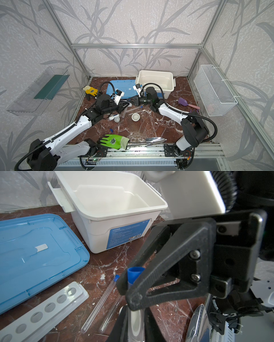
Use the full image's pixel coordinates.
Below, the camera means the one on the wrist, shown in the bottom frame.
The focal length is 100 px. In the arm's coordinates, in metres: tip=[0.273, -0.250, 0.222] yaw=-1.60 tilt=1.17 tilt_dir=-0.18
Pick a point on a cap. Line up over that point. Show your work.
Cap: at (134, 273)
Spot straight below the gripper: (135, 311)
Error right in the image ≈ -0.013 m
Error up in the image ≈ 0.020 m
Image right, in the arm's axes = (cos(yaw), sin(yaw)) = (cos(-1.60), sin(-1.60)) = (-0.029, -1.000)
Image up, in the arm's axes = (-sin(yaw), cos(yaw)) = (1.000, -0.029)
Move = error right × image right + error up × image up = -0.013 × (-0.029, -1.000) + 0.020 × (1.000, -0.029) = (0.020, 0.012) m
Target = tip + move = (0.273, -0.250) + (0.020, 0.012) = (0.293, -0.238) m
Length of the move = √(0.020² + 0.012²) = 0.023 m
Already lined up (within 0.02 m)? 0.023 ≥ 0.02, so no
